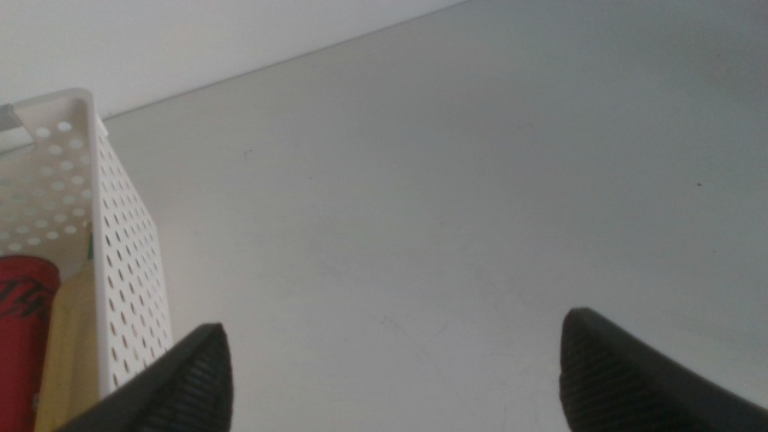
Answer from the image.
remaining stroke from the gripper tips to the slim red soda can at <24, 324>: 0.22 meters.
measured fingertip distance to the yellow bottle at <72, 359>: 0.29 meters.
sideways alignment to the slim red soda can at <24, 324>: Left: 0.25 meters.
